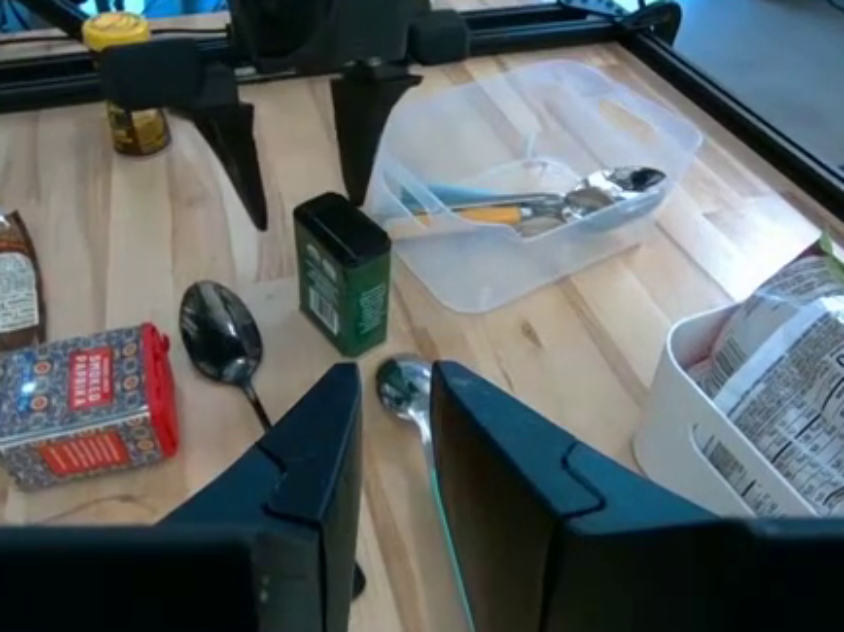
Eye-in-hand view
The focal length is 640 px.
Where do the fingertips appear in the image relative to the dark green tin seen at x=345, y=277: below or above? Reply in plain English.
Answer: In the image, the fingertips are below the dark green tin seen at x=345, y=277.
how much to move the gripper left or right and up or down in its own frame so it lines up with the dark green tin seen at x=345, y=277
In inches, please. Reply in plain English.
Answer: To line the gripper up with the dark green tin seen at x=345, y=277 in its own frame, it should move 0.5 inches left and 2.2 inches down.
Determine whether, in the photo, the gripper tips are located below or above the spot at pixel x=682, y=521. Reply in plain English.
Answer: The gripper tips appear above the spot at pixel x=682, y=521 in the photo.
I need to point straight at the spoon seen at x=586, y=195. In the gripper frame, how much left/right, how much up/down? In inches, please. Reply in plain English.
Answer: Aligning the claw with the spoon seen at x=586, y=195 in the gripper frame takes 6.2 inches right and 1.5 inches down.
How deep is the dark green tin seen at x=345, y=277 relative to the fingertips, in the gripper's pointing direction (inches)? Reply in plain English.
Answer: To be level with the dark green tin seen at x=345, y=277, the gripper must still advance 8.6 inches.
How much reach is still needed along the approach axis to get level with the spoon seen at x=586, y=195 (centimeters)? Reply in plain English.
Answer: Moving straight along its axis, the tool tip reaches the level of the spoon seen at x=586, y=195 after 34.4 centimeters.
